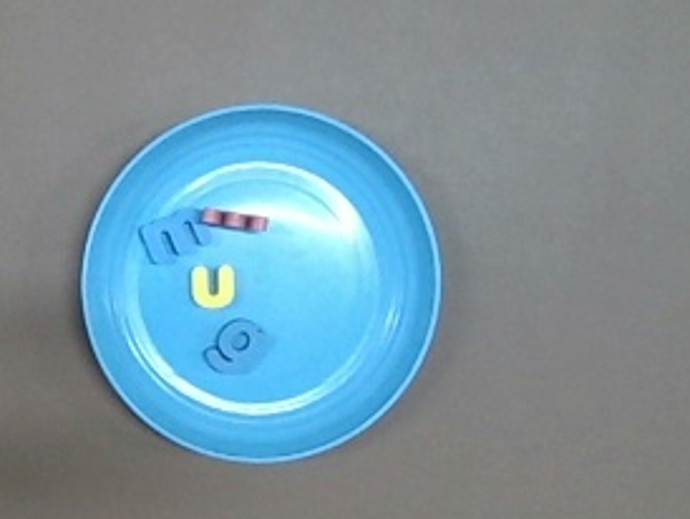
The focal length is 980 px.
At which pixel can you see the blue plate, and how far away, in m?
[346,346], 0.562 m

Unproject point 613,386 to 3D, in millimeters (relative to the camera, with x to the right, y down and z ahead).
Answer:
(153, 75, 597)

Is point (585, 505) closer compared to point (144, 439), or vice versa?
point (144, 439)

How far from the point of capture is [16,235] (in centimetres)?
53.5

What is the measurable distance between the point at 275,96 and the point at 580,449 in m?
0.272

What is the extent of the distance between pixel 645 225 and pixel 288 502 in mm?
261

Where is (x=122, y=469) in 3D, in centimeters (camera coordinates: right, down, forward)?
(-13.0, 12.3, 55.1)

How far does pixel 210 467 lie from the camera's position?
1.837 feet

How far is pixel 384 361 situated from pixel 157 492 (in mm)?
152

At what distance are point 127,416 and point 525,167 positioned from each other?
269mm

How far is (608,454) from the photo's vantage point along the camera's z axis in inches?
23.56

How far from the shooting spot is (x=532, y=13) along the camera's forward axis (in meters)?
0.578

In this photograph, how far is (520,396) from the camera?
588 mm

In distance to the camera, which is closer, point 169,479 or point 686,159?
point 169,479

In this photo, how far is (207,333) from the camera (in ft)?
1.802

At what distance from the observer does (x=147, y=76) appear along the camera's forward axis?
54.4 cm

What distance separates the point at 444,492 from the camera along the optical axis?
0.583 metres
